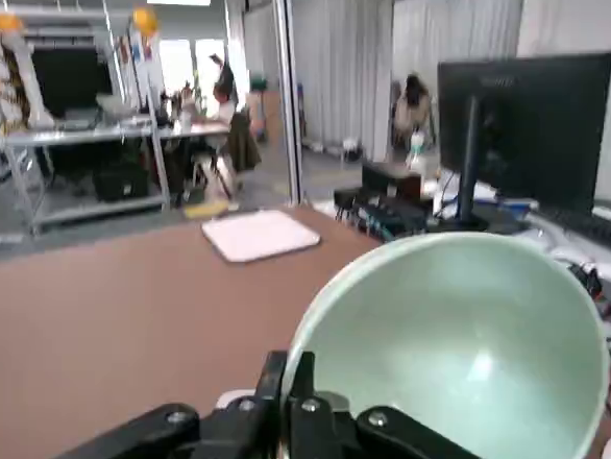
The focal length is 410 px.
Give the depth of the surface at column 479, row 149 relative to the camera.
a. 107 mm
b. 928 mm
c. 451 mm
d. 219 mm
b
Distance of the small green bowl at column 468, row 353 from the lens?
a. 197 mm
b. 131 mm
a
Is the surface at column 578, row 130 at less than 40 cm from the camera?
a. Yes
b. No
b
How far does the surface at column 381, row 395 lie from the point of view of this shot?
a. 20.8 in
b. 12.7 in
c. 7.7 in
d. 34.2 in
c
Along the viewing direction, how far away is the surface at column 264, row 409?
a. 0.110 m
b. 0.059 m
a
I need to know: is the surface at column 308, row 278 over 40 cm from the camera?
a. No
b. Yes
b
